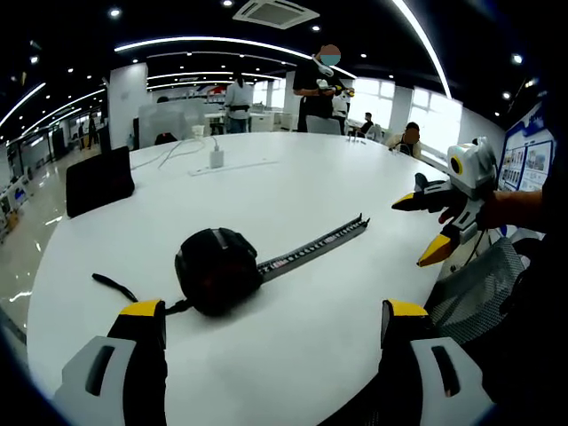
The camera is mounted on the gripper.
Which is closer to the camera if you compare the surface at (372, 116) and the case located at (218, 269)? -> case located at (218, 269)
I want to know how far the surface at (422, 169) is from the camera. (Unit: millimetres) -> 1028
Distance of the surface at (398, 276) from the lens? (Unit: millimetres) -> 253
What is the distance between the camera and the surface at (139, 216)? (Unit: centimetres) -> 32.1
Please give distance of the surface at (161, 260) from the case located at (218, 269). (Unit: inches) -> 6.0
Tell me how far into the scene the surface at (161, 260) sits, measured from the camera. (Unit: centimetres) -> 24.1
